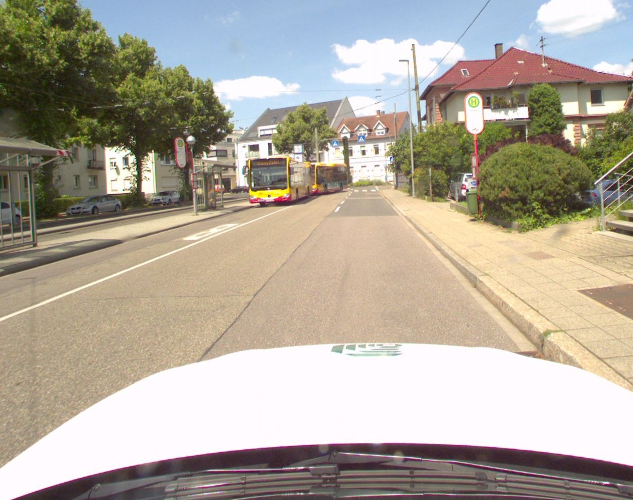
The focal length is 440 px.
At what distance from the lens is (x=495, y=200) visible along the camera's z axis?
32.9 feet

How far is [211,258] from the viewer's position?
9.17m

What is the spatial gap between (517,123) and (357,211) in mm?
15818

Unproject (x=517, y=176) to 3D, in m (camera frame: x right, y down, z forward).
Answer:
(4.68, -1.64, 9.53)

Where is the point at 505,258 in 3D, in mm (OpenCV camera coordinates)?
(3015, 137, 6734)

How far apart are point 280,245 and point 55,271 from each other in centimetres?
437

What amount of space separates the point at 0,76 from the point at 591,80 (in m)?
36.3

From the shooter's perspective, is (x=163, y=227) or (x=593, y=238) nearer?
(x=593, y=238)

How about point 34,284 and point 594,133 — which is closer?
point 34,284

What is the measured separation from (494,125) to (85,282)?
2475cm

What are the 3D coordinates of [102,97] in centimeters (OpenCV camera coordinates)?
(-1327, -951, 2755)

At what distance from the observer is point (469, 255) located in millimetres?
7417

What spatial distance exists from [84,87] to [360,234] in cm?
2467

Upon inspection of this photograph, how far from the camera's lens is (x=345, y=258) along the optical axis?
8281 mm

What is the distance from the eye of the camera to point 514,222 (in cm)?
943

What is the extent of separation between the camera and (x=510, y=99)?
29304 millimetres

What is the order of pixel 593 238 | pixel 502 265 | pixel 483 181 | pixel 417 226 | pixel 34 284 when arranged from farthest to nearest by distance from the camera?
pixel 417 226, pixel 483 181, pixel 34 284, pixel 593 238, pixel 502 265

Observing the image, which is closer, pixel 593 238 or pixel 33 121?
pixel 593 238

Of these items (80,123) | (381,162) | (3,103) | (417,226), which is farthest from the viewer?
(381,162)

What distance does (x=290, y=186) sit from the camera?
85.8ft

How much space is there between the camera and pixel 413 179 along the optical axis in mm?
26875

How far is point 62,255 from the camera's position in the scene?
1087 cm

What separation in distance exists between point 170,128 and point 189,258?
115ft
